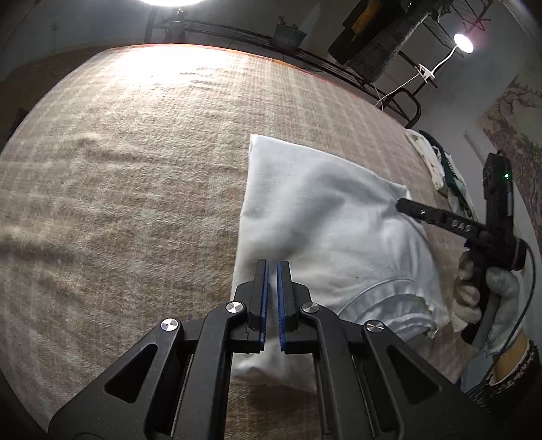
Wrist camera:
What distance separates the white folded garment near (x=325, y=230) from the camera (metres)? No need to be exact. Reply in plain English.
The white folded garment near (x=325, y=230) has a depth from the camera of 0.17 m.
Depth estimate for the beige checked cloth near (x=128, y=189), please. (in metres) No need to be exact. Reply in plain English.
The beige checked cloth near (x=128, y=189) is at a depth of 0.14 m.
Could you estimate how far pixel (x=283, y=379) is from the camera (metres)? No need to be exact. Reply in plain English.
Pixel (x=283, y=379) is at a depth of 0.11 m.
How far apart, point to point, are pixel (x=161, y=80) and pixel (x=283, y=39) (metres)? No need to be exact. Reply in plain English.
The distance from pixel (x=161, y=80) to pixel (x=283, y=39) is 0.80 m.
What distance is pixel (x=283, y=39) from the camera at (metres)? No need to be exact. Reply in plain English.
Pixel (x=283, y=39) is at a depth of 0.70 m.
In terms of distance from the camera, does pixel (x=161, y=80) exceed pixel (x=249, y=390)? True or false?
True
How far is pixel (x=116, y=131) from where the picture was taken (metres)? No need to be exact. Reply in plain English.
The camera's distance to pixel (x=116, y=131) comes out to 0.16 m.
